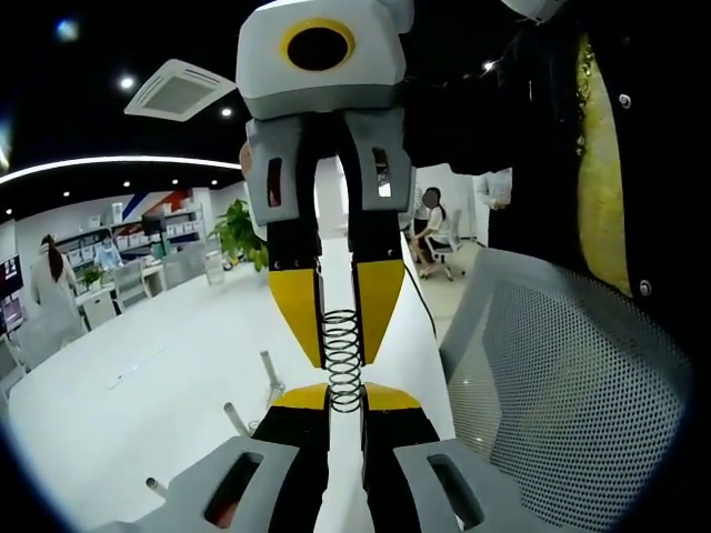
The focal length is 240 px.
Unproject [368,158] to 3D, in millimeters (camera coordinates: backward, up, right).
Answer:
(-98, 54, 8)

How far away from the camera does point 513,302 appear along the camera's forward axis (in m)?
0.222

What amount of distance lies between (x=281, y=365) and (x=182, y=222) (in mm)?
6588

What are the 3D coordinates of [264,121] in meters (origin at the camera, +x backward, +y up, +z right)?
(-0.095, 0.079, -0.043)

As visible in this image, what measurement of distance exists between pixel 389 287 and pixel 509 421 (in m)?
0.199

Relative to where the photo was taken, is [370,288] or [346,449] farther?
[346,449]

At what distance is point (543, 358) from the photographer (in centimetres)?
14.8

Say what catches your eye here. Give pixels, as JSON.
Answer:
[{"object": "spring", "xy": [343, 356]}]

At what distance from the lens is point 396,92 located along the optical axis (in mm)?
85

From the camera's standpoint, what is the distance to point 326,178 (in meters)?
5.265

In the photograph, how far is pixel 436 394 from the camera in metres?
0.244

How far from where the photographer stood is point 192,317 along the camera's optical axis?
1.903ft

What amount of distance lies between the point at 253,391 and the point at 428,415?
23.1 centimetres

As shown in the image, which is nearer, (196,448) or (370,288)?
(370,288)

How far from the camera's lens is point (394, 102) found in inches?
3.66

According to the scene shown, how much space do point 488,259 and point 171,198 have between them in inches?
276.97

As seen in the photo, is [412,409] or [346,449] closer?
[412,409]

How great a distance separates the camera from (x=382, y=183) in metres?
0.098
